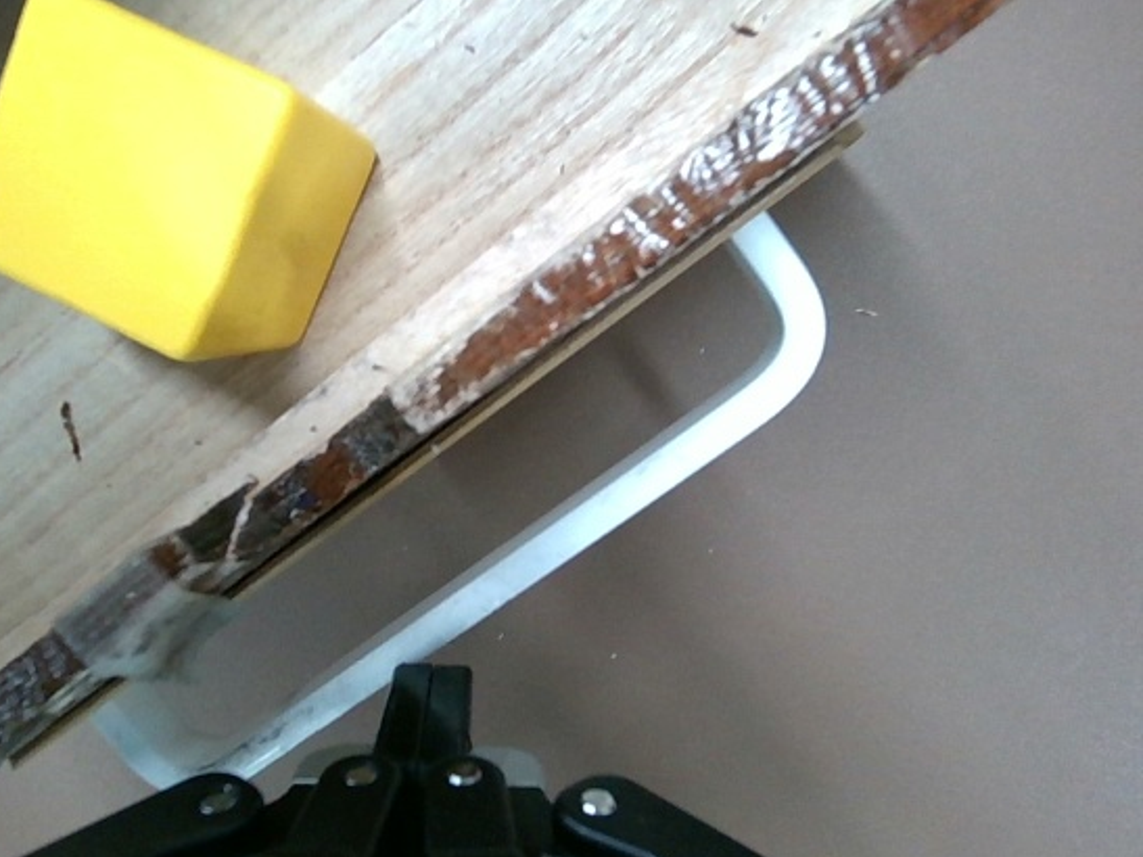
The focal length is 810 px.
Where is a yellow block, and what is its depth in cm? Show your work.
Pixel: (161, 184)
Endpoints: (96, 318), (216, 53)
Size in the image = √((216 − 96)² + (318 − 53)²) = 291 px
Physical size ≈ 4.8 cm
Distance from the camera = focal length × physical size ÷ size in the image = 810 × 4.8 ÷ 291 = 13.4 cm
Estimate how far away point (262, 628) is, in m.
0.325
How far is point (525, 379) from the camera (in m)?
0.113
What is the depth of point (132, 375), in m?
0.194
